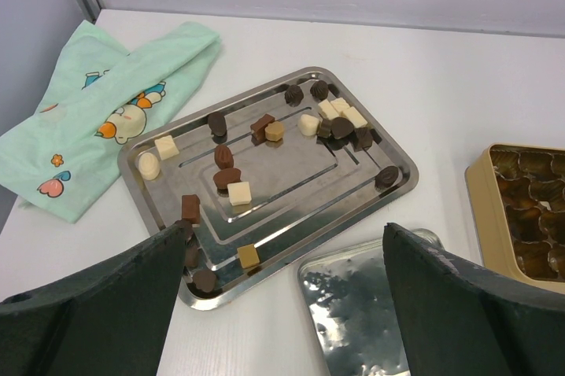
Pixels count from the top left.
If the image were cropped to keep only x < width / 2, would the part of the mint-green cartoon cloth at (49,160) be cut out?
no
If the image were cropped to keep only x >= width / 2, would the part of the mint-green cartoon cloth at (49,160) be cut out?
yes
